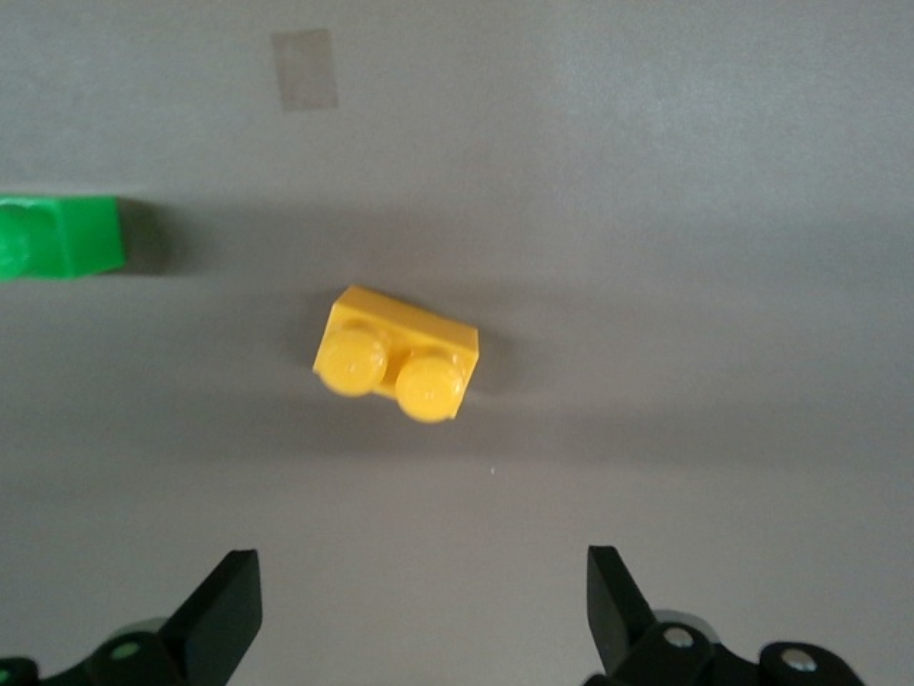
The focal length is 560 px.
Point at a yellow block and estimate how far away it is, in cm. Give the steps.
Position in the image: (389, 349)
Edges: (325, 331), (468, 382)
Size in pixels = √((468 − 325)² + (382 − 331)²) = 152 px
Actual size ≈ 5.9 cm
Distance from the camera = focal length × actual size / size in pixels = 560 × 5.9 / 152 = 21.7 cm
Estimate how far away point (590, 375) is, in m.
0.267
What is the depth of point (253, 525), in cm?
28.9
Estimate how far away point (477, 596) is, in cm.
30.5
